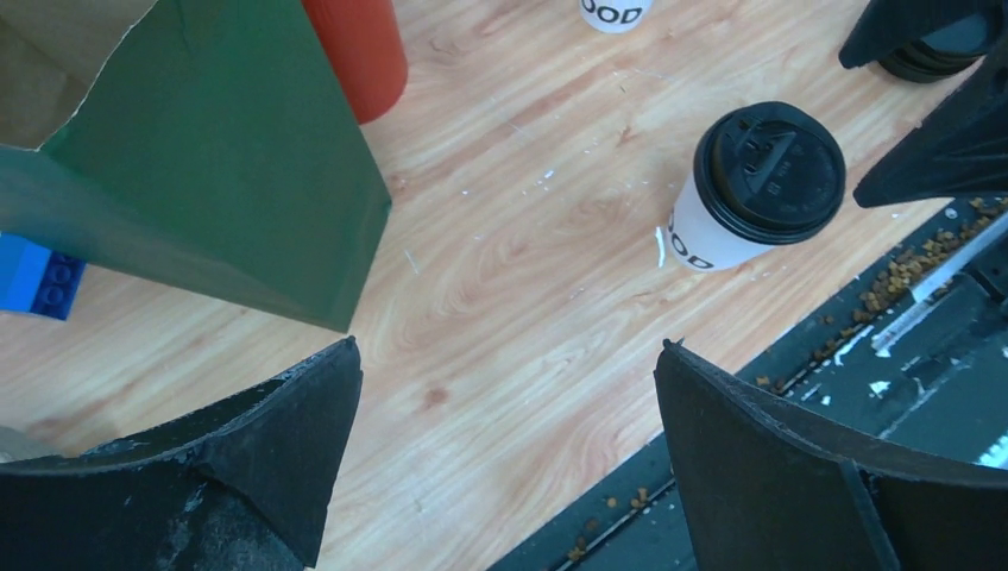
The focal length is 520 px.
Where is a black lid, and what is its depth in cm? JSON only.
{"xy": [772, 171], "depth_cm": 29.7}
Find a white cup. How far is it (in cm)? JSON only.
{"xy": [712, 249], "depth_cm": 35.2}
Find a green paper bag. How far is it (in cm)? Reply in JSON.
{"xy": [190, 175], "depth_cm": 17.5}
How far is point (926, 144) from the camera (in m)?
0.195
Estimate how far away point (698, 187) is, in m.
0.308
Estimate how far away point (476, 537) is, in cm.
34.9
